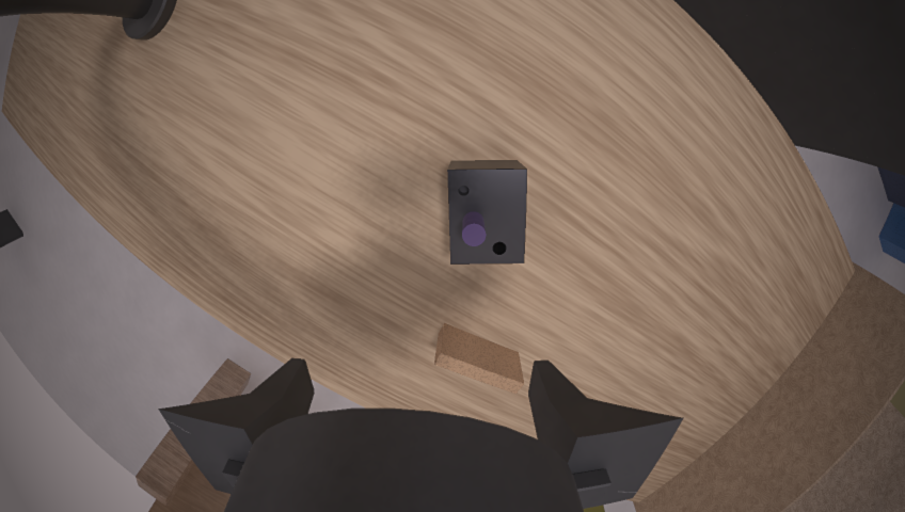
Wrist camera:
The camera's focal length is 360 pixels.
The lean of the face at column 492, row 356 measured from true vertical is 0 deg.
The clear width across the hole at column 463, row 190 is 8 mm.
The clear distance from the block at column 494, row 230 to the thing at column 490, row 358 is 92 mm.
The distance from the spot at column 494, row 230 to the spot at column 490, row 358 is 145 mm.
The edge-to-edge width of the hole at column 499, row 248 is 11 mm.
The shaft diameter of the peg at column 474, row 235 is 16 mm.
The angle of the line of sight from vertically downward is 22 deg.
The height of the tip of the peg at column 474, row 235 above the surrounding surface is 33 mm.
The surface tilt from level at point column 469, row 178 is 0 deg.
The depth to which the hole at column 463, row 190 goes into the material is 13 mm.
